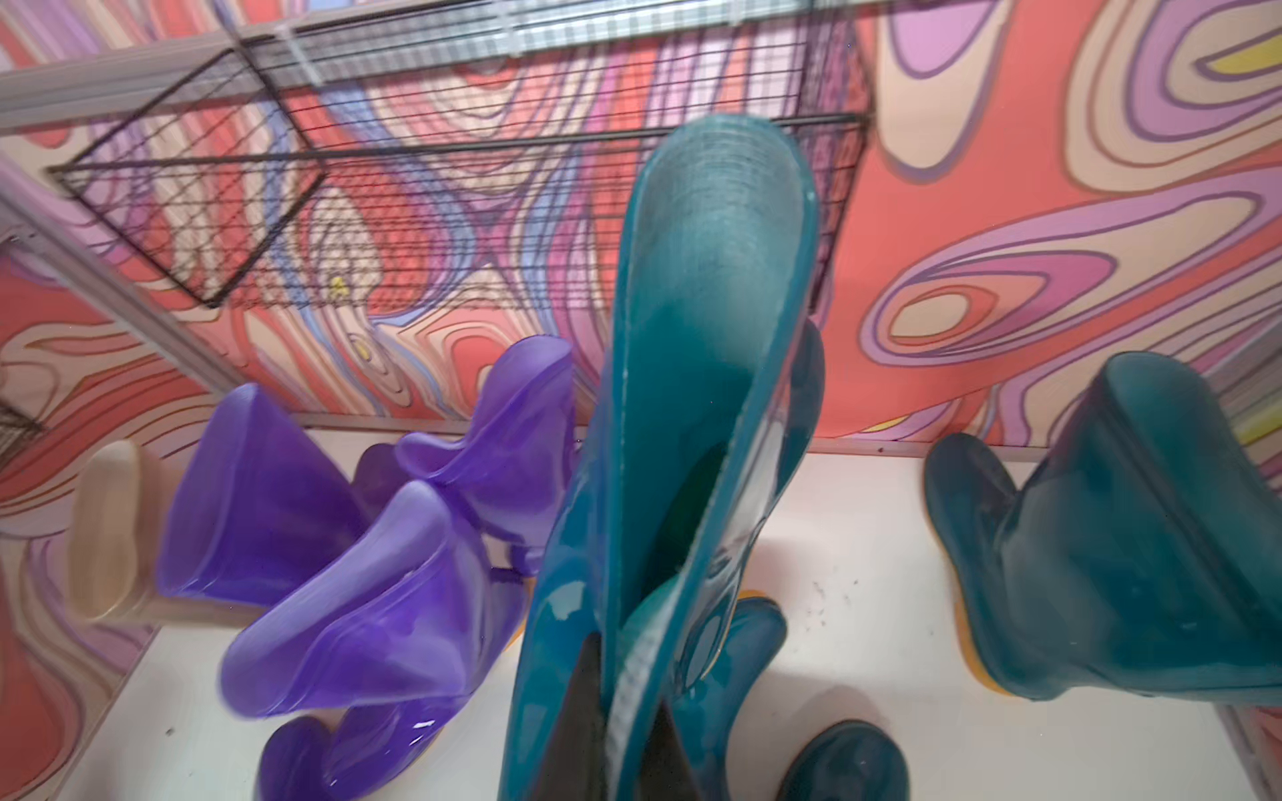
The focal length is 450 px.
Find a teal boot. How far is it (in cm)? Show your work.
Location: (1119, 565)
Edge pixels: (1103, 368), (1103, 686)
Size in the image = 686 - 368 = 318 px
Actual size ≈ 19.1 cm
Distance from the camera = focal length · actual size / size in the image = 450 · 19.1 / 318 = 27.0 cm
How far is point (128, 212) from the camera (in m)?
0.493
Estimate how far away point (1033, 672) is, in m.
0.349
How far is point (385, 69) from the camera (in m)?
0.297
